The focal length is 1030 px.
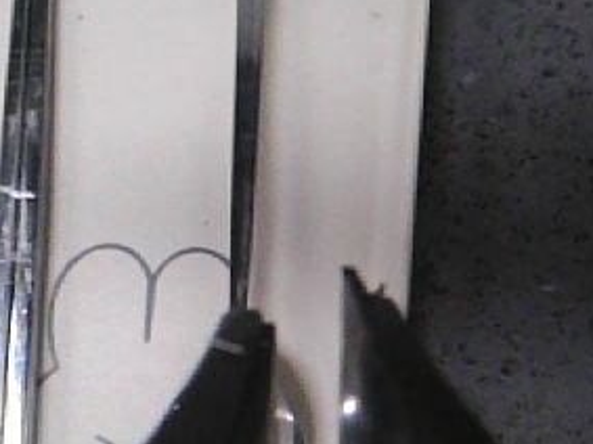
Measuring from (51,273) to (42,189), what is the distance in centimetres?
2.1

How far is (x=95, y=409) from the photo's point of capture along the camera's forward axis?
0.853 ft

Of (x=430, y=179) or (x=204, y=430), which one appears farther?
(x=430, y=179)

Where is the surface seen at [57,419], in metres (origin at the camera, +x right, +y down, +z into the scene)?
(-0.058, 0.048, 0.260)

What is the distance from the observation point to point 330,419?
0.259 m

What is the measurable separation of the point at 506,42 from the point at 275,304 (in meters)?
0.087

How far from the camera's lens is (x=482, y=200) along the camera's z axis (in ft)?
0.846

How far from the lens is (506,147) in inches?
10.13

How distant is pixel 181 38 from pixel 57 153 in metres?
0.042

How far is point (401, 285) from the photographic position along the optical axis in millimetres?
251

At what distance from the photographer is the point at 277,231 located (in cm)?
25.8

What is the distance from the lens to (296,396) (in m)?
0.259

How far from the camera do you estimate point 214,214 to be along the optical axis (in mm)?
258

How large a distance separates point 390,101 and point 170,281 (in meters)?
0.070

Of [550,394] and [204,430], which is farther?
[550,394]

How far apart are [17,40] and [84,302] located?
0.067 m

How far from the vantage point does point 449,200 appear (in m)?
0.258

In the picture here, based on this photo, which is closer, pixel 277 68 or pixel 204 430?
pixel 204 430

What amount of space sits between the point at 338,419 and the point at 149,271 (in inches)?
2.31

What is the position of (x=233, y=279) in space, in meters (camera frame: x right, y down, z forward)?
(-0.016, 0.014, 0.258)

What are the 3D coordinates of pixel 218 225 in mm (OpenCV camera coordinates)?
(-19, 1, 258)
